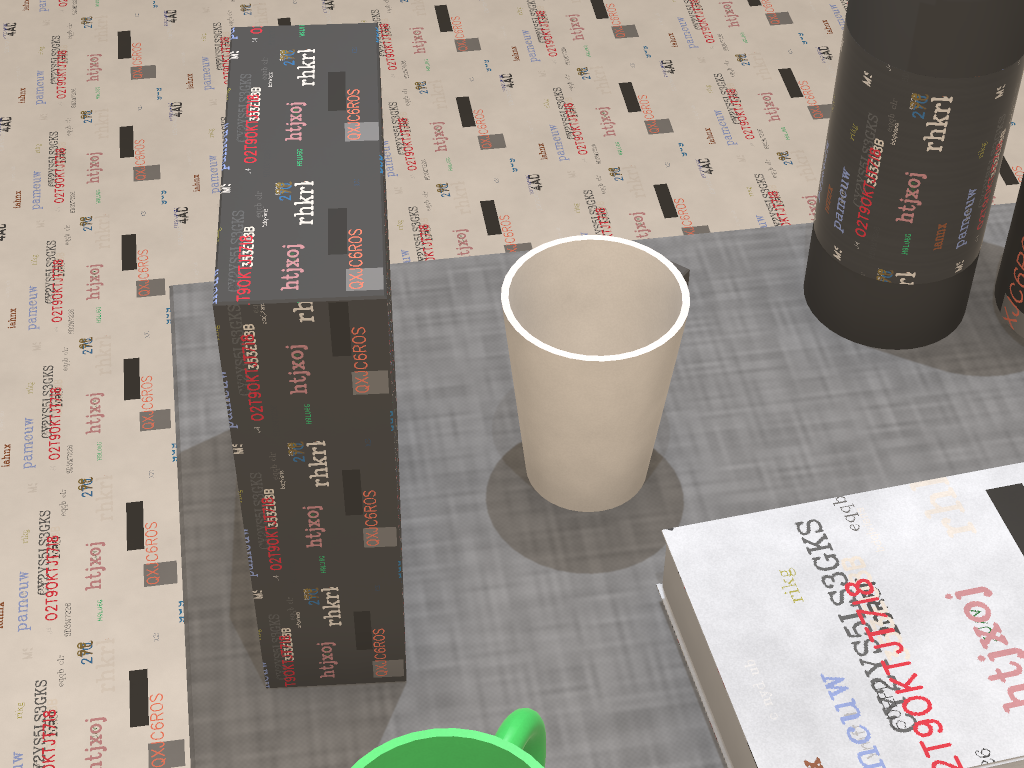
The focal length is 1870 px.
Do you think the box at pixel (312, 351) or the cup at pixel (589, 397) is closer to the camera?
The box is the nearer one.

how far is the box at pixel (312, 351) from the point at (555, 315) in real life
roughly 19.9 cm

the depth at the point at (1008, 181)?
The camera is 196.6 cm from the point at (1008, 181).

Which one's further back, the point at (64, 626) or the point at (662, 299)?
The point at (64, 626) is further.

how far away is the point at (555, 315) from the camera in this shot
77.5 cm or so.

